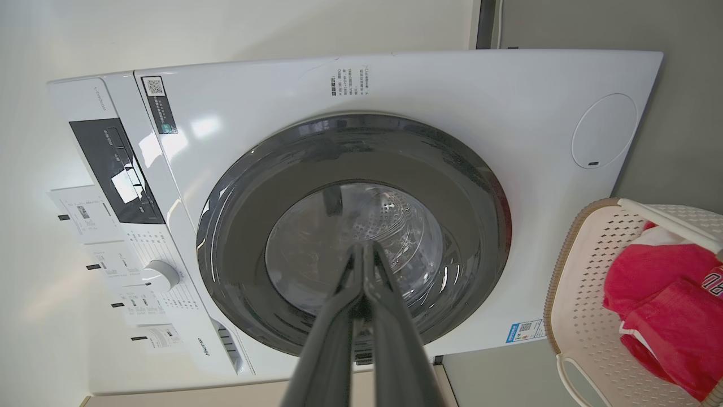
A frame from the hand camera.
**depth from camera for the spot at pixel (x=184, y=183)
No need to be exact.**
38 centimetres from the camera.

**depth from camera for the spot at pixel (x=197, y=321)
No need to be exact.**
53 centimetres from the camera.

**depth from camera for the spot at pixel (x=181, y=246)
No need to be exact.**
44 centimetres from the camera.

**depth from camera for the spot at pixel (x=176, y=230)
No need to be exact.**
42 centimetres from the camera.

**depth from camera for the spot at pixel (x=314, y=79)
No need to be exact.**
32 centimetres from the camera.

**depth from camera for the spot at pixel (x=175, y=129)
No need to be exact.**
35 centimetres from the camera.

